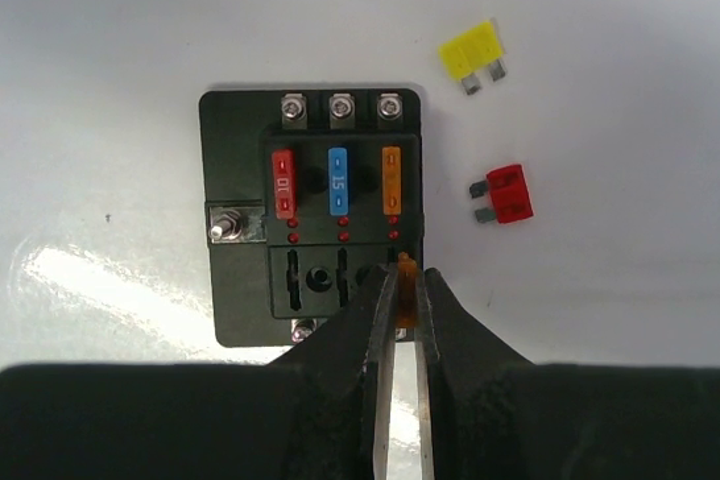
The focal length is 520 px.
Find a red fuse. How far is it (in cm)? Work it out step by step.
Position in the image: (507, 189)
Edges: (494, 170), (506, 221)
Apparent span = sqrt((506 - 494)^2 + (221 - 170)^2) = 52 px
True span ≈ 1.8 cm
Depth = focal length * true span / apparent span = 520 * 1.8 / 52 = 18.0 cm
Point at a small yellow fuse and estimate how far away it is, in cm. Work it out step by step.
Position in the image: (474, 50)
Edges: (448, 73), (501, 45)
Apparent span = sqrt((501 - 448)^2 + (73 - 45)^2) = 60 px
True span ≈ 2.0 cm
Depth = focal length * true span / apparent span = 520 * 2.0 / 60 = 17.3 cm
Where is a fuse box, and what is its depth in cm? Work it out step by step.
Position in the image: (313, 176)
Edges: (207, 219), (423, 210)
Apparent span = sqrt((423 - 207)^2 + (219 - 210)^2) = 216 px
True span ≈ 7.0 cm
Depth = focal length * true span / apparent span = 520 * 7.0 / 216 = 16.9 cm
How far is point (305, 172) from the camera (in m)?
0.156
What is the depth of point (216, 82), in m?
0.168
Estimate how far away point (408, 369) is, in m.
0.187
